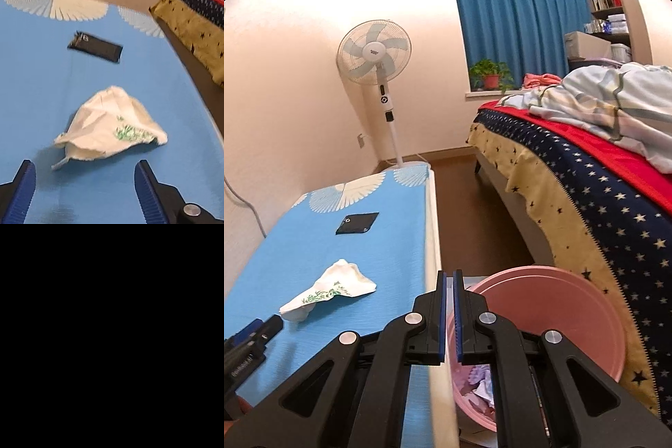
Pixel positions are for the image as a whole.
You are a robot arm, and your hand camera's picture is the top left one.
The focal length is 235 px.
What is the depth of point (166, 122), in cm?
26.9
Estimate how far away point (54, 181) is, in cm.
17.6
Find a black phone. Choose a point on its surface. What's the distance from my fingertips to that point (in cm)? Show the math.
Where the fingertips would meet: at (85, 167), depth: about 13.1 cm
Black phone: at (96, 46), depth: about 36.2 cm
Forward = object depth - fingertip depth = 36.2 - 13.1 = 23.1 cm
Right of the fingertips: about 1.6 cm
Down from the fingertips: about -12.9 cm
Total distance = sqrt(forward^2 + right^2 + down^2) = sqrt(23.1^2 + 1.6^2 + (-12.9)^2) = 26.5 cm
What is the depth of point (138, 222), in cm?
16.6
